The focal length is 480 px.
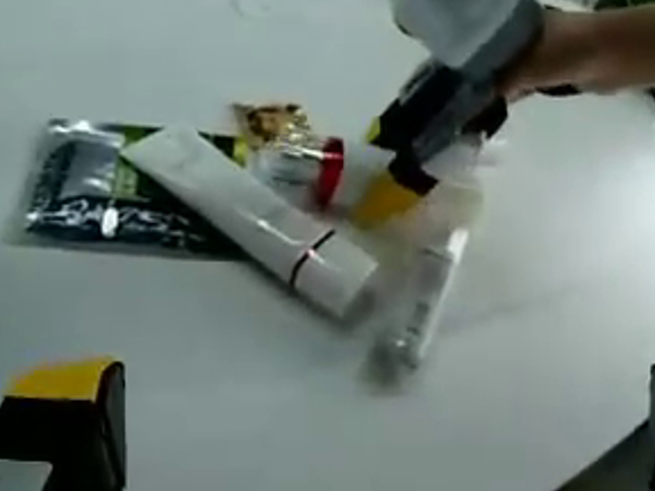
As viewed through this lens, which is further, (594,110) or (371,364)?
(594,110)

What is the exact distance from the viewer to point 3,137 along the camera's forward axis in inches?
11.85

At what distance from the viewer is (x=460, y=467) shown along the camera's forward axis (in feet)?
0.778

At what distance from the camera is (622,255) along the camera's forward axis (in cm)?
40.7

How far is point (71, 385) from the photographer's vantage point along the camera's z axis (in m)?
0.092

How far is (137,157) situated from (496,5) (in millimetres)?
252

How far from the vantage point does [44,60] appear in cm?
37.6

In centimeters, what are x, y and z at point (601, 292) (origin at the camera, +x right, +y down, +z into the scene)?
(23.0, 4.9, 36.2)

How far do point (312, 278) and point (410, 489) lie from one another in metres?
0.130

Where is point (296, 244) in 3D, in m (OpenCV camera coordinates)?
(-0.018, 0.000, 0.283)

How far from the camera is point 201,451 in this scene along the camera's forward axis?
213 millimetres

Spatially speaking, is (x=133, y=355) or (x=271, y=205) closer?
(x=133, y=355)

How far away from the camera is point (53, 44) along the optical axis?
0.398m

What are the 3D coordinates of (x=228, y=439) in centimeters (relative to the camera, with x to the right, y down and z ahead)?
(-5.0, 9.7, 22.2)

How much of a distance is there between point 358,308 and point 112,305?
147mm

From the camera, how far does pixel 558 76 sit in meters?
0.242

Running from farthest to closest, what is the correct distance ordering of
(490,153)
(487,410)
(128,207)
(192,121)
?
(490,153), (192,121), (128,207), (487,410)

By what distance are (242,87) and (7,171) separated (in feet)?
0.765

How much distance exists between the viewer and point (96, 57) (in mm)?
401

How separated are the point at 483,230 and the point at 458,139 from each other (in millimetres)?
130

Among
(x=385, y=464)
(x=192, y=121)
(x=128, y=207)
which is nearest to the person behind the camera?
(x=385, y=464)

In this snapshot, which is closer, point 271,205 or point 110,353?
point 110,353

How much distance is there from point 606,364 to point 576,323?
0.041m
